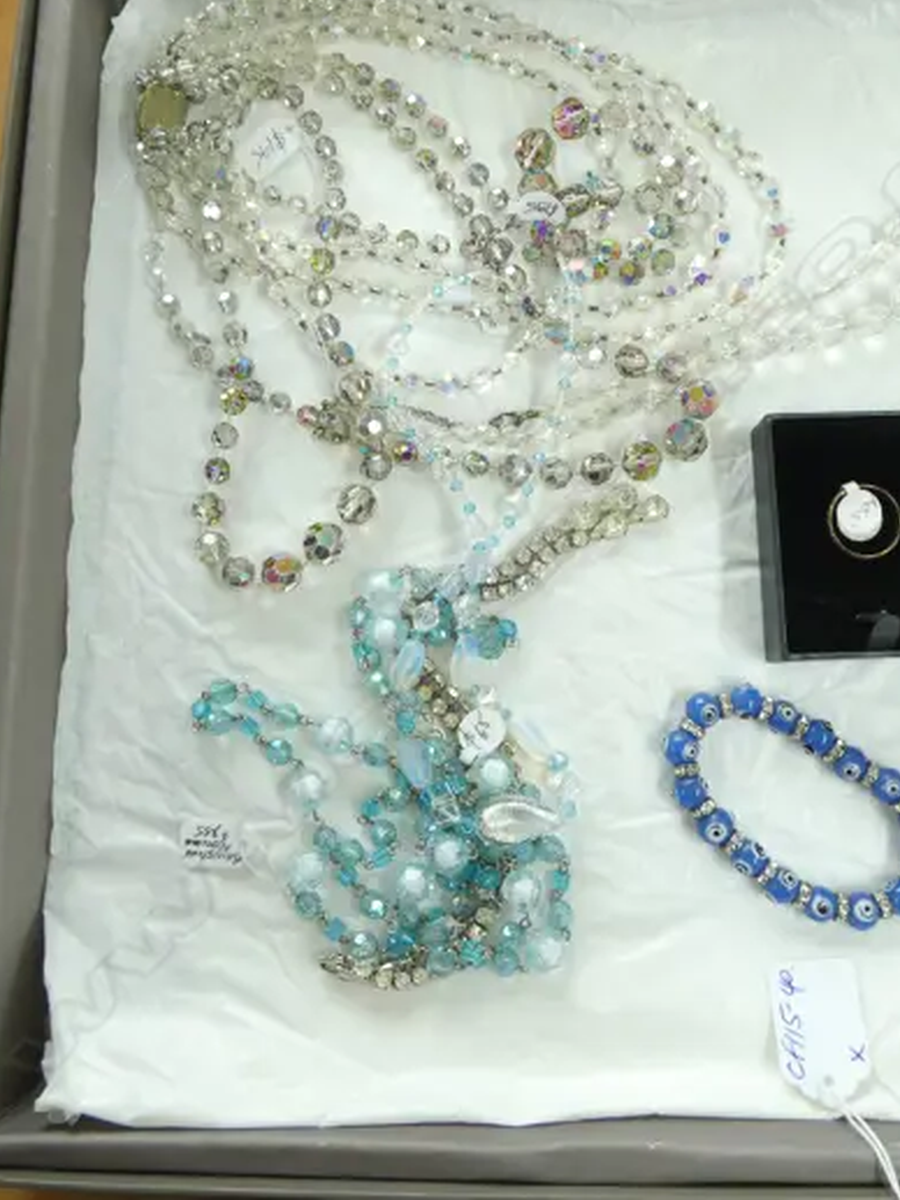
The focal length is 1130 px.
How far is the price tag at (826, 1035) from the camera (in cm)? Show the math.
Opposite edges: (816, 960), (836, 1113)
Actual size ≈ 4.1 cm
Size in the image = √((836 − 816)² + (1113 − 960)²) = 154 px
Distance = focal length × actual size / size in the image = 1130 × 4.1 / 154 = 30.1 cm
